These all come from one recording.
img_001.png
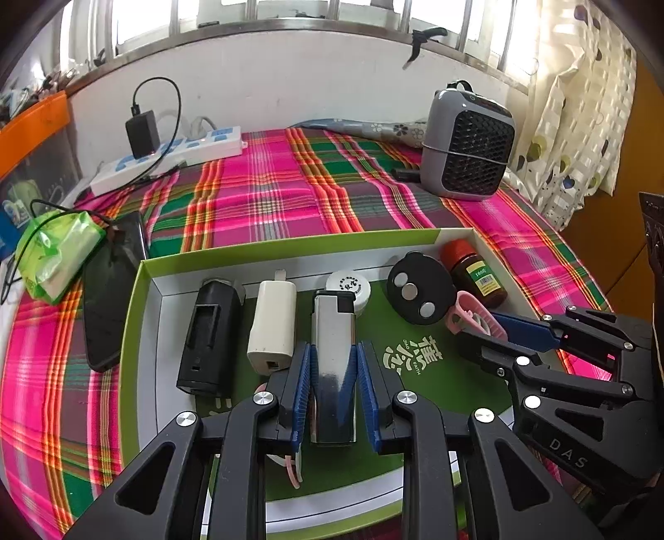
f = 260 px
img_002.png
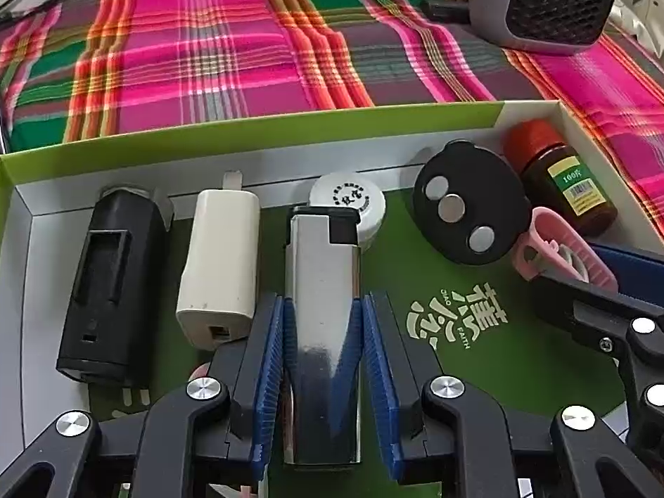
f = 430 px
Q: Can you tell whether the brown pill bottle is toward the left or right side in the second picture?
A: right
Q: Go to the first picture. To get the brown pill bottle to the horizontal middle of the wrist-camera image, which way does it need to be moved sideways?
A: left
